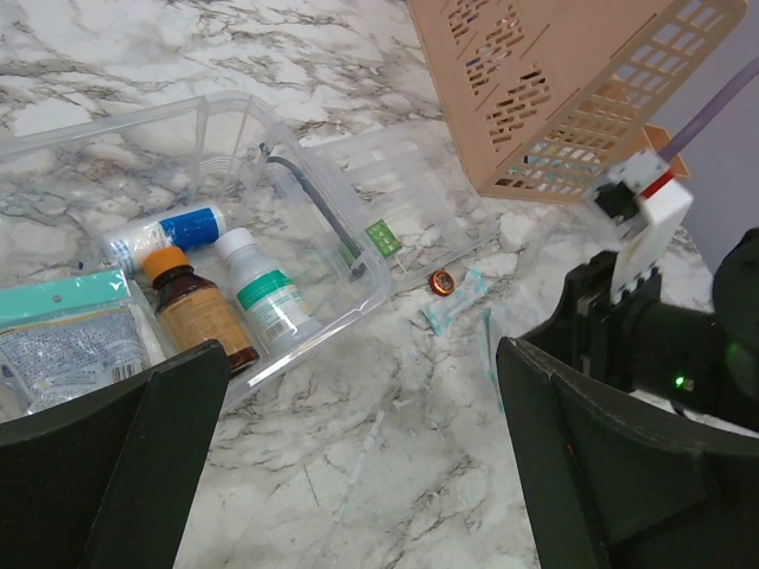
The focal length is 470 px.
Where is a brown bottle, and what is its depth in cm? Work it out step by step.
Pixel: (193, 311)
Edges: (167, 330), (220, 296)
Size in the image = sqrt((220 - 167)**2 + (330 - 296)**2) = 63 px
Real size ~ 3.9 cm
Depth = focal length * real size / size in the image = 470 * 3.9 / 63 = 29.1 cm
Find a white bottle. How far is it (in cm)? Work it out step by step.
Pixel: (273, 302)
Edges: (239, 303), (284, 274)
Size in the image = sqrt((284 - 239)**2 + (303 - 274)**2) = 54 px
Real size ~ 3.8 cm
Depth = focal length * real size / size in the image = 470 * 3.8 / 54 = 33.1 cm
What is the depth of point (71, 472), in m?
0.074
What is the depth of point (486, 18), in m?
0.512
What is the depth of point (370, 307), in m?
0.267
